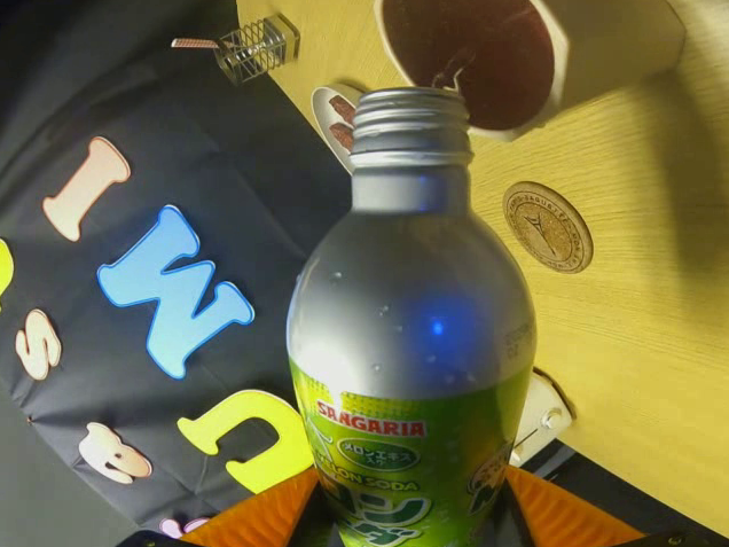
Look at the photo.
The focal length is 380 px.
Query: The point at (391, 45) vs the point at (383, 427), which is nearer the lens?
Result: That would be the point at (383, 427).
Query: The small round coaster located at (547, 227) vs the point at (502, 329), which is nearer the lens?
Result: That would be the point at (502, 329).
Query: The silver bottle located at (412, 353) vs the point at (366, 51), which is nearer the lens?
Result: That would be the silver bottle located at (412, 353).
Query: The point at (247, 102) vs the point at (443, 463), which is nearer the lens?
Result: That would be the point at (443, 463).
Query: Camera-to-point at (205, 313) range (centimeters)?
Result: Around 79 cm.
